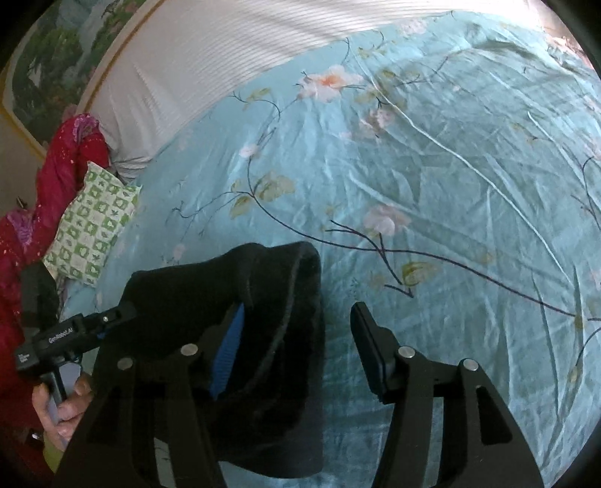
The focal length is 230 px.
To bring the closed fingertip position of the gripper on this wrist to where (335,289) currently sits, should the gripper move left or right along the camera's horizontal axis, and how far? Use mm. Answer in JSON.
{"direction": "right", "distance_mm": 22}

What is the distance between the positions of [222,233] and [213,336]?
16.1cm

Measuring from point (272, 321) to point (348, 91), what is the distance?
0.30 metres

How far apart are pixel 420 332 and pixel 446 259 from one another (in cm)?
4.0

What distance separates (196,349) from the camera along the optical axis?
7.4 centimetres

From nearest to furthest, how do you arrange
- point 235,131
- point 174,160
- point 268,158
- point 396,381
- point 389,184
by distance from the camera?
point 396,381 → point 389,184 → point 268,158 → point 235,131 → point 174,160

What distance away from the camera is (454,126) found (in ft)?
0.45

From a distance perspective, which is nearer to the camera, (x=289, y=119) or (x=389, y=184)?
(x=389, y=184)

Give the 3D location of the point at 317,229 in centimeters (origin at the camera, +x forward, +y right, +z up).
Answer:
(16.8, 1.4, 1.4)

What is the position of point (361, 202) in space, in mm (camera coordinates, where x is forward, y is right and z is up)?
(159, 45, 32)

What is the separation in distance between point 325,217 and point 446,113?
151 mm

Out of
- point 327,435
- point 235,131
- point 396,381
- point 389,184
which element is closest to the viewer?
point 396,381

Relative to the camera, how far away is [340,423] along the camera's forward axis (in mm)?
96

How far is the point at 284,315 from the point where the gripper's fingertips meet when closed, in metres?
0.02

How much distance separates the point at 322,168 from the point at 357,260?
0.348 feet

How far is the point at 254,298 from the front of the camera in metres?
0.12

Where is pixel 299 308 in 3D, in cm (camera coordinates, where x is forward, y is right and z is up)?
(12.0, 0.1, -3.2)

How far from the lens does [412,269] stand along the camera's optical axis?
11.4cm

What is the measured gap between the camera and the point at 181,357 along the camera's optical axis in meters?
0.07

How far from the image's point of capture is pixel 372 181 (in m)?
0.17

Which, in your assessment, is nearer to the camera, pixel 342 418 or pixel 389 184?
pixel 342 418

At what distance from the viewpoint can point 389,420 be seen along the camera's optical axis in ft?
0.27

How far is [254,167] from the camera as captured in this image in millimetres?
263

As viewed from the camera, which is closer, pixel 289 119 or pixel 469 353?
pixel 469 353

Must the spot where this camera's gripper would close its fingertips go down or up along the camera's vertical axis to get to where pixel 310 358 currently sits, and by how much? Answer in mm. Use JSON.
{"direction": "down", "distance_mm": 20}

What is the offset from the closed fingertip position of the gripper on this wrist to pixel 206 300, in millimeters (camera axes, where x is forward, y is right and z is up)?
(2, -56, 5)

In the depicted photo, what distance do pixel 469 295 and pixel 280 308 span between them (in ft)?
0.31
